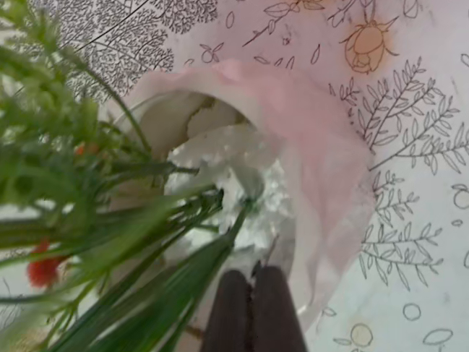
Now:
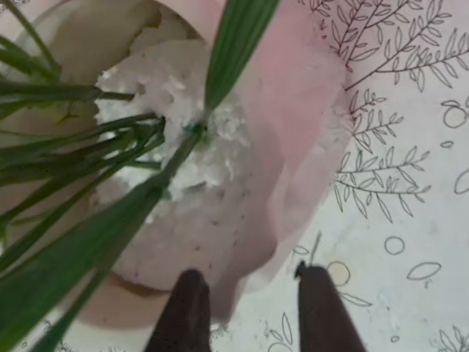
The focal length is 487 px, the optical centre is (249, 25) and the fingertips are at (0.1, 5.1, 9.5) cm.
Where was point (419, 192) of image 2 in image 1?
[433, 264]
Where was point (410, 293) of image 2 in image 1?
out of view
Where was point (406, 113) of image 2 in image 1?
[421, 193]
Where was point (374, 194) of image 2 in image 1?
[394, 264]
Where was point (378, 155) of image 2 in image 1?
[397, 229]
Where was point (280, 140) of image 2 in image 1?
[315, 212]
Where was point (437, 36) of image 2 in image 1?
[447, 128]
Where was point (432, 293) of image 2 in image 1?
out of view
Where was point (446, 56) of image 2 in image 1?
[456, 146]
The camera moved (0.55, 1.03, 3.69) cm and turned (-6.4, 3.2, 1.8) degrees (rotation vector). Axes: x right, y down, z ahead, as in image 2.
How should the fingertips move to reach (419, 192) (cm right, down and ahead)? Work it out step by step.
In image 1: (433, 264)
Lens distortion: small
With the camera's turn undone = (433, 264) rotated by (6.4, -3.2, -1.8) degrees = (401, 191)
Shift in x = 401 − 419 = -18 px
Pixels from centre = 401 − 249 = 152 px
Depth = (focal length × move right − pixels from centre × move ahead) ÷ shift = (487 × 0.55 − 152 × 3.69) ÷ (-18) = (267.85 − 560.88) ÷ (-18) = -293.03 ÷ (-18) = 16.3 cm
Right of the camera ≈ 5.7 cm
Down from the camera ≈ 5.2 cm
Offset = (right, down, depth) − fingertips = (5.7, 5.2, 16.3) − (0.1, 5.1, 9.5) = (5.6, 0.1, 6.8) cm
Between the fingers? no
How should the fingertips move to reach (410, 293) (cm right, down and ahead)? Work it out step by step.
In image 1: out of view, so can't triangulate
Depth by eye ≈ 16.2 cm
Right of the camera ≈ 5.4 cm
Down from the camera ≈ 8.3 cm
Offset = (right, down, depth) − fingertips = (5.4, 8.3, 16.2) − (0.1, 5.1, 9.5) = (5.3, 3.2, 6.7) cm
Between the fingers? no
